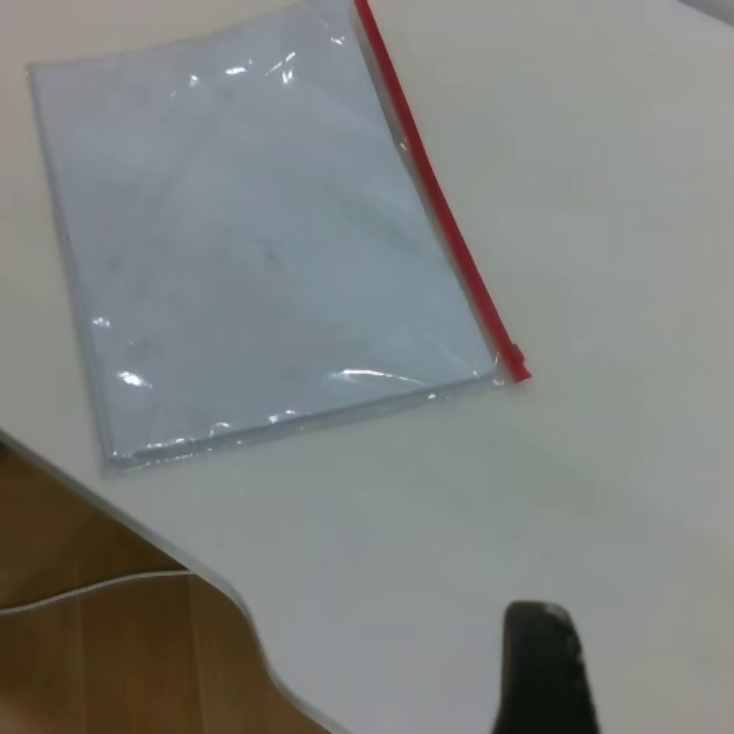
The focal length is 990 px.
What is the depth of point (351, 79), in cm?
68.3
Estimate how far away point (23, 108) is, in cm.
65.0
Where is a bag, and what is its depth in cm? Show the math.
Position in the image: (252, 243)
Edge pixels: (66, 268), (438, 185)
Size in pixels = sqrt((438 - 66)**2 + (268 - 185)**2) = 381 px
Actual size ~ 23.5 cm
Distance from the camera = focal length * actual size / size in pixels = 990 * 23.5 / 381 = 61.1 cm
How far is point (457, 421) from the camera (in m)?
0.548
